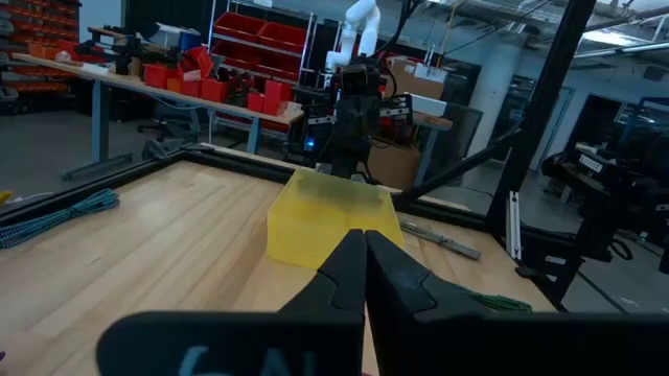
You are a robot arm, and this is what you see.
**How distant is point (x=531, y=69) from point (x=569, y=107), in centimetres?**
Around 81.6 cm.

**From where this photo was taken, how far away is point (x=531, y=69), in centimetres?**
Around 524.1 cm.

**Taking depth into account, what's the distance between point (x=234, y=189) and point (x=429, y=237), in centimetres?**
Around 39.2 cm.

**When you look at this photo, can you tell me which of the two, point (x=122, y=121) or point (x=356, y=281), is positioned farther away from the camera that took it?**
Point (x=122, y=121).

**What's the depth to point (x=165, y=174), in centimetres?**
Around 65.7 cm.

